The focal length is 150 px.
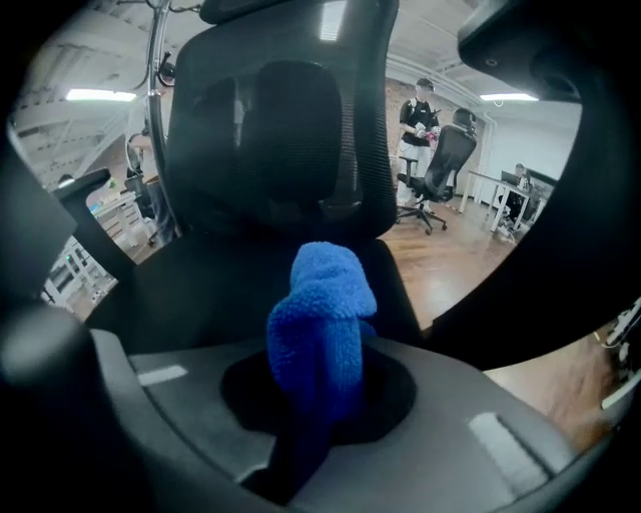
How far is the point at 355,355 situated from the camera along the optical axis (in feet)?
0.212

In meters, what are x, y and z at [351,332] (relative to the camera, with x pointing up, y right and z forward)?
(-0.037, 0.014, 0.066)

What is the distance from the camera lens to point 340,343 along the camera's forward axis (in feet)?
0.209

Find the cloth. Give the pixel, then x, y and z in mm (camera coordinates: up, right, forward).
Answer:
(322, 322), at (-30, 0, 64)

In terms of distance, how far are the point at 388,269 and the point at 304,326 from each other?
20.5 centimetres

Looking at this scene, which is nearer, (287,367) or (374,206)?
(287,367)

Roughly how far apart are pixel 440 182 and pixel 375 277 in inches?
59.70

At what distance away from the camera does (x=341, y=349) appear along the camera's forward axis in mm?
63

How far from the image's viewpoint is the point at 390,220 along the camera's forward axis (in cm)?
24.0

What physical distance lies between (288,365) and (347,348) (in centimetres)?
2.9

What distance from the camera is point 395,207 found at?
8.81 inches

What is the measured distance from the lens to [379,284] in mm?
211

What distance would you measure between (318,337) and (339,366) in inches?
0.69

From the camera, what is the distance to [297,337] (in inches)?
2.51

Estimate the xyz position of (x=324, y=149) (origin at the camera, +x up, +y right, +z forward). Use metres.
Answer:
(0.142, 0.003, 0.182)

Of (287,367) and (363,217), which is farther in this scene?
(363,217)

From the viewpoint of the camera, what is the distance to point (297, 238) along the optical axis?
0.962 feet

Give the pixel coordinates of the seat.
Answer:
(199, 292)
